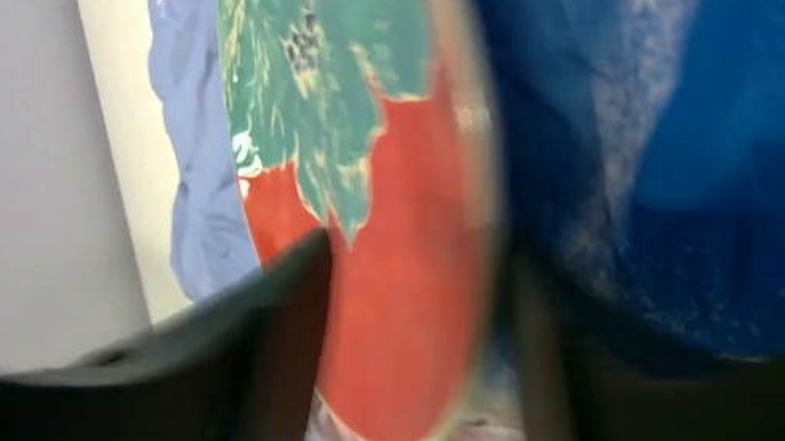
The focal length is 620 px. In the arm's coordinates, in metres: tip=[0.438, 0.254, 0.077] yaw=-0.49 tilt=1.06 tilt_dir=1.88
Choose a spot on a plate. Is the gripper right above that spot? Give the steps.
Plate: pixel (391, 251)
Spot straight below the gripper: (508, 215)
Offset right in the image ≈ -0.042 m
Offset up in the image ≈ -0.020 m
Image right, in the arm's axes = (cos(yaw), sin(yaw)) = (cos(-0.49), sin(-0.49)) = (0.882, -0.471)
Image up, in the arm's axes = (-sin(yaw), cos(yaw)) = (0.471, 0.882)
Move = offset right · image right + offset up · image up = -0.042 · (0.882, -0.471) + (-0.020) · (0.471, 0.882) = (-0.046, 0.002) m
Target = tip + move = (0.438, 0.254) + (-0.046, 0.002) = (0.392, 0.256) m
Length of the move = √((-0.046)² + 0.002²) = 0.046 m
Lined up (within 0.02 m)? 0.046 ≥ 0.02, so no
